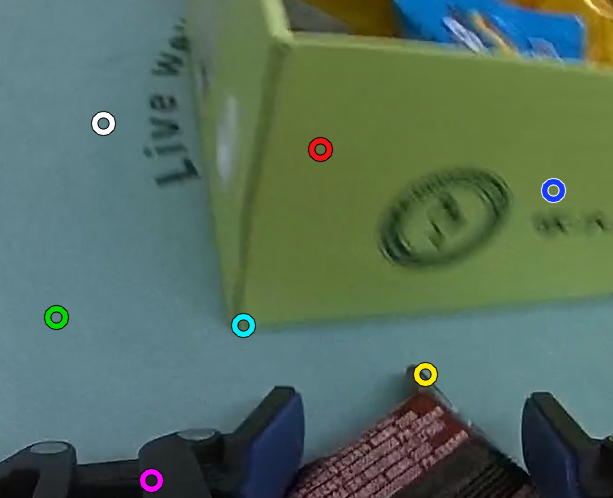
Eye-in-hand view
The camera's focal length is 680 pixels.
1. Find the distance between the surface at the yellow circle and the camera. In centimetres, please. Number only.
19
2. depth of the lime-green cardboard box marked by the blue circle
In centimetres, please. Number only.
17
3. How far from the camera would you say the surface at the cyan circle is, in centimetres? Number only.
18
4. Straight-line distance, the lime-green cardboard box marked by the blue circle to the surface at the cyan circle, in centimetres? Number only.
9
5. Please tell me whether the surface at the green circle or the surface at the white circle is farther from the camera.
surface at the white circle
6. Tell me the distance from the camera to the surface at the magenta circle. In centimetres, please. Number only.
9
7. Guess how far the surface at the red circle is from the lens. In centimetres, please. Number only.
14
